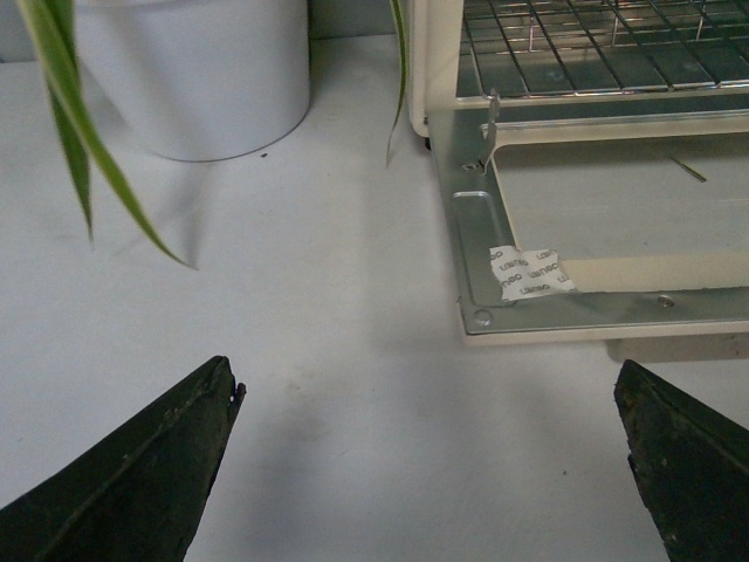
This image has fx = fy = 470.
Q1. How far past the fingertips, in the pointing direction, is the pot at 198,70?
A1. Around 224 mm forward.

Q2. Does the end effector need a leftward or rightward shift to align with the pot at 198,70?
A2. left

